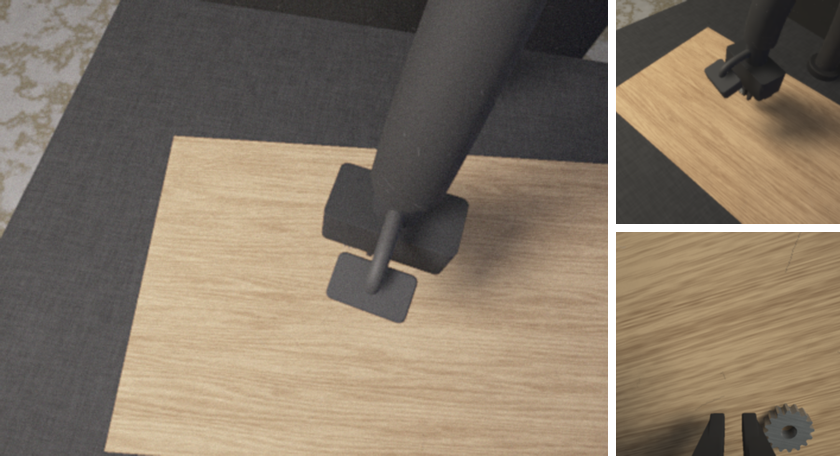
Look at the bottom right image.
**Can you tell me which is farther away, the gear at <789, 435> or the surface at <714, 234>? Answer in JSON.**
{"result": "gear at <789, 435>"}

**What is the depth value of the surface at <700, 267>? Answer in mm. Answer in JSON.**
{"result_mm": 106}

**need distance the surface at <700, 267> to the gear at <789, 435>
Answer in mm. Answer in JSON.**
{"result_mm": 108}

**How distant is the surface at <626, 367> from the surface at <714, 234>? Answer in mm. Answer in JSON.**
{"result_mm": 86}

**How far does the surface at <791, 337> lie from the point of view of this shot? Answer in mm. Answer in JSON.**
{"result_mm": 115}

**In this picture, how far from the camera is the surface at <771, 383>? Answer in mm. Answer in JSON.**
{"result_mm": 124}

